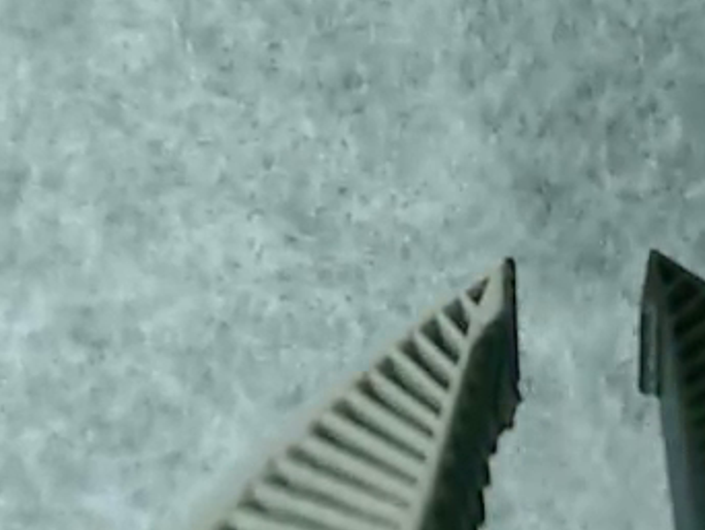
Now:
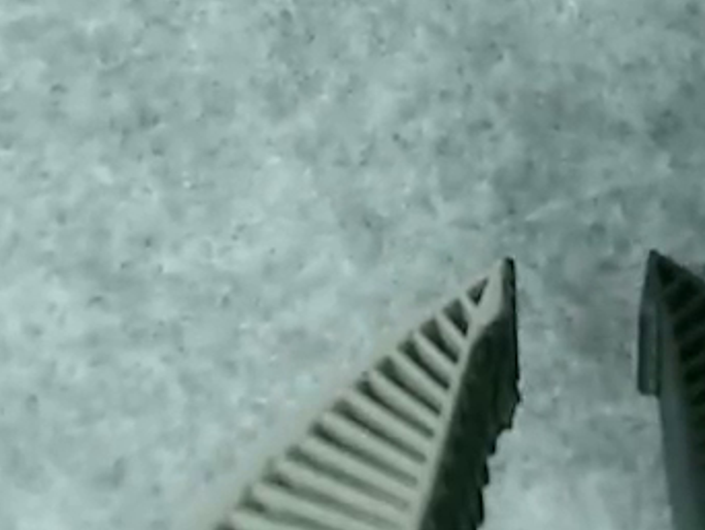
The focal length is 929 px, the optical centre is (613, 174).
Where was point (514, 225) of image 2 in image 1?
[669, 200]
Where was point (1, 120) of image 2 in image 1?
[219, 72]
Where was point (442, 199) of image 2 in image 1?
[607, 172]
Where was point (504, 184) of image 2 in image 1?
[663, 163]
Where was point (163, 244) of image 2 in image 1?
[356, 194]
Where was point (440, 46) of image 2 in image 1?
[618, 35]
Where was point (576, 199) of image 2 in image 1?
out of view
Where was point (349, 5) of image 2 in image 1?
out of view
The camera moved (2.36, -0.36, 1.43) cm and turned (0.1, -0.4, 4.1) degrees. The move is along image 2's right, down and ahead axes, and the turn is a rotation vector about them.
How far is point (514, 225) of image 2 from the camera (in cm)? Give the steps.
Same point in image 1: (669, 200)
Lens distortion: small
Corrected for the turn = (669, 200) rotated by (-0.1, 0.4, -4.1) degrees = (677, 197)
Disparity in x = 677 - 514 = 163 px
Pixels from centre = 677 - 613 = 64 px
Depth = (focal length · move right - pixels from centre · move ahead) / disparity = (929 · 2.36 - 64 · 1.43) / 163 = (2192.44 - 91.52) / 163 = 2100.92 / 163 = 12.9 cm
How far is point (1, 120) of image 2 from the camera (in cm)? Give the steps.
Same point in image 1: (219, 72)
Lens distortion: small
Corrected for the turn = (219, 72) rotated by (-0.1, 0.4, -4.1) degrees = (220, 102)
Disparity in x = 220 - 1 = 219 px
Pixels from centre = 220 - 613 = -393 px
Depth = (focal length · move right - pixels from centre · move ahead) / disparity = (929 · 2.36 - (-393) · 1.43) / 219 = (2192.44 - (-561.99)) / 219 = 2754.43 / 219 = 12.6 cm
